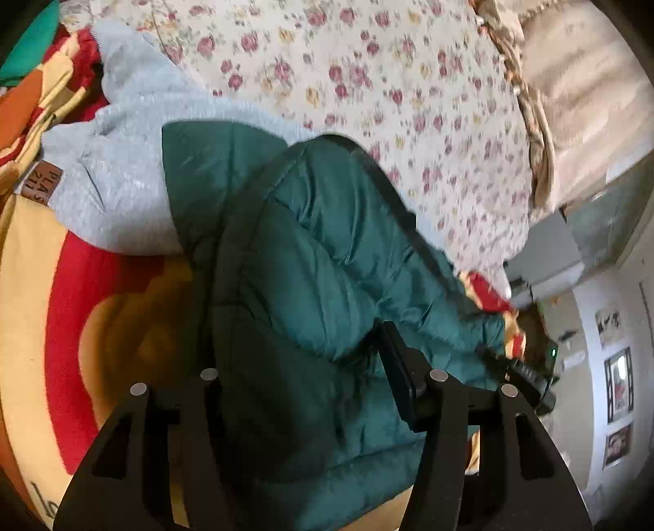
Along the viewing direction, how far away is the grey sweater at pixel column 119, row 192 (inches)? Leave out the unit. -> 5.5
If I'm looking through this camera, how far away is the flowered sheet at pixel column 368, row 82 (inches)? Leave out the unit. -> 12.0
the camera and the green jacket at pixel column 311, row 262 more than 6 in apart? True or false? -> false
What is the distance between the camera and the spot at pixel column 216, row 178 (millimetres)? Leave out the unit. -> 134
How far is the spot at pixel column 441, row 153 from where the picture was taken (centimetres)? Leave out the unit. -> 43.4
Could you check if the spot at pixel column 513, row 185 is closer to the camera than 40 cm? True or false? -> false
